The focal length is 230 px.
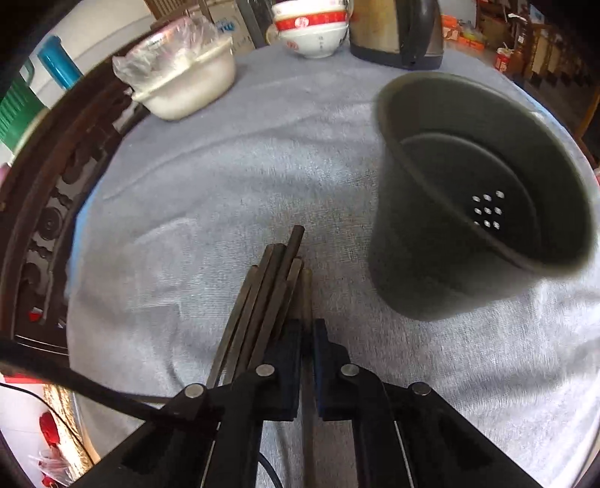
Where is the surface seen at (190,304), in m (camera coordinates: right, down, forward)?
(-0.085, 0.030, 0.155)

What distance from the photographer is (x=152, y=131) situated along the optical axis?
11.07 inches

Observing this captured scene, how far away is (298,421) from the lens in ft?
0.37

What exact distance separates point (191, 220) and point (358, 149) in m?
0.15

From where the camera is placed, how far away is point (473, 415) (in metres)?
0.09

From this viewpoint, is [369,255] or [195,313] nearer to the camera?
[369,255]

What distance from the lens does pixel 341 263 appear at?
142 millimetres

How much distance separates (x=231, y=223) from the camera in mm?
171

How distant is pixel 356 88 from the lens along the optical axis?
8.09 inches

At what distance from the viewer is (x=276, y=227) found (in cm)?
16.1

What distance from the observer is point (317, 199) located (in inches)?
6.35

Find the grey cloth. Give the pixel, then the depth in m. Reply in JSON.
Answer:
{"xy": [243, 157], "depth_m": 0.195}

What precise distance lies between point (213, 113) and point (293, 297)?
27.4 cm

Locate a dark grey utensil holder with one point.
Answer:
[480, 202]

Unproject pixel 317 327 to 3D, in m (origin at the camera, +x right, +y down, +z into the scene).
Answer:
(0.007, 0.032, 0.116)

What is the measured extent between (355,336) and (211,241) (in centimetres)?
12.6

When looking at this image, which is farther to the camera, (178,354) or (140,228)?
(140,228)

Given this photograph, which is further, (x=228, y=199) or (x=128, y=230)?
(x=128, y=230)

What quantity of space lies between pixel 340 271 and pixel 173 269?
133mm
